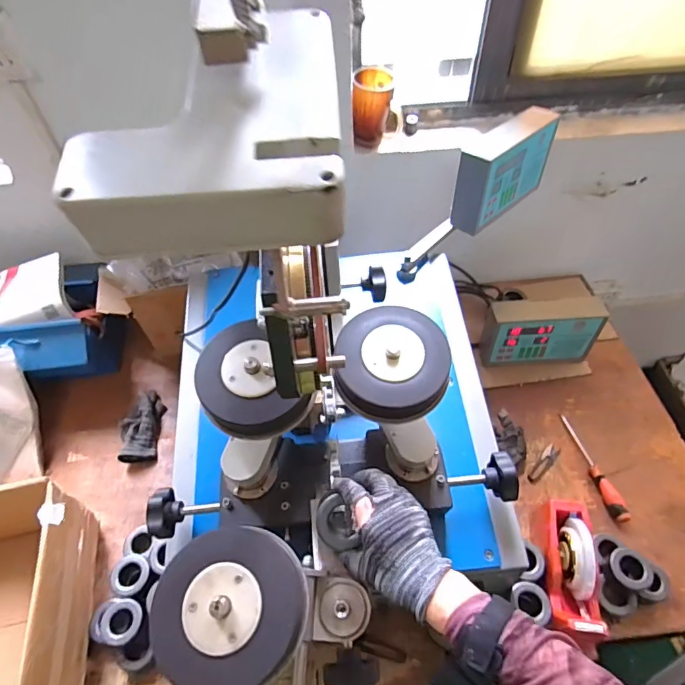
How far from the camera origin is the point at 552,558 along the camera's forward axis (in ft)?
2.326

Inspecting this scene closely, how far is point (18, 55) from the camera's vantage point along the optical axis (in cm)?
70.9

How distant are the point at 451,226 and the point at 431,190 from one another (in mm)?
112

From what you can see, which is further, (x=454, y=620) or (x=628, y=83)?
(x=628, y=83)

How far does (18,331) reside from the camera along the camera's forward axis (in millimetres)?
886

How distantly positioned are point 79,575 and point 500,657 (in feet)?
2.144

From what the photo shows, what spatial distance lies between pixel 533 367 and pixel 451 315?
1.072 feet

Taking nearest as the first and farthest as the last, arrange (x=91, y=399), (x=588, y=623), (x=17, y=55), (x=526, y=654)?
(x=526, y=654), (x=588, y=623), (x=17, y=55), (x=91, y=399)

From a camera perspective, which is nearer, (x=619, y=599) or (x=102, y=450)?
(x=619, y=599)

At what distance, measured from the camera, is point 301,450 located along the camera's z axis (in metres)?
0.658

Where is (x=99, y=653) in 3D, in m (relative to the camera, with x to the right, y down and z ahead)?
(-0.377, 0.481, 0.710)

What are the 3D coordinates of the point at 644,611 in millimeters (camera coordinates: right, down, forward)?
(471, 419, 715)

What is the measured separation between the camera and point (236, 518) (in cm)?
58.8

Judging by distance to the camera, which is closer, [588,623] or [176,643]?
[176,643]

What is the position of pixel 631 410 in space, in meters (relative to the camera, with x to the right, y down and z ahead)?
(0.593, 0.140, 0.939)

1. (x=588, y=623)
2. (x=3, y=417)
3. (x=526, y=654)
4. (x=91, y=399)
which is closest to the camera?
(x=526, y=654)

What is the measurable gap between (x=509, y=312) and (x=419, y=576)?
2.023 ft

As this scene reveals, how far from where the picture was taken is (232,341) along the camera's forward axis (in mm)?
534

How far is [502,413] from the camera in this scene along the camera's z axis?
0.889m

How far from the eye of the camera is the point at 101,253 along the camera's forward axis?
0.200 m

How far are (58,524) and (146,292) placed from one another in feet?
1.448

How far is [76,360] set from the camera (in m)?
0.912

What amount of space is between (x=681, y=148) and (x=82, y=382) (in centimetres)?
140.1
